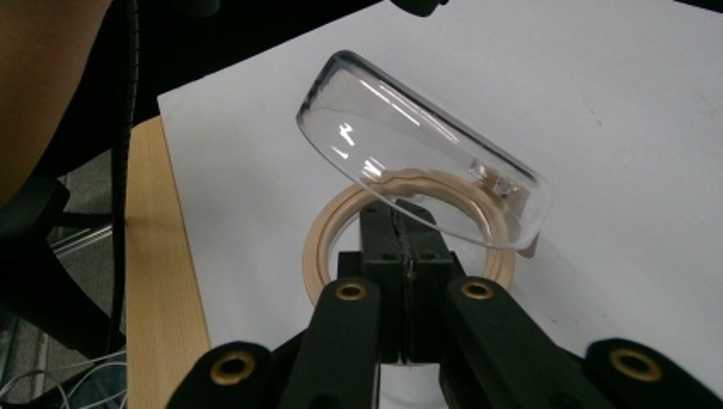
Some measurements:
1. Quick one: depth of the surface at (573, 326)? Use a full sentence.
In camera coordinates, the surface at (573, 326) has a depth of 19.7 cm.
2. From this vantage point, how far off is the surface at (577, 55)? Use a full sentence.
The surface at (577, 55) lies at roughly 34.0 cm from the camera.
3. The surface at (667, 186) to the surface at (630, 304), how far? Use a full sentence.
The Euclidean distance from the surface at (667, 186) to the surface at (630, 304) measures 9.3 cm.
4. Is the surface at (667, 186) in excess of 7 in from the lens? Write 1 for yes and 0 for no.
1
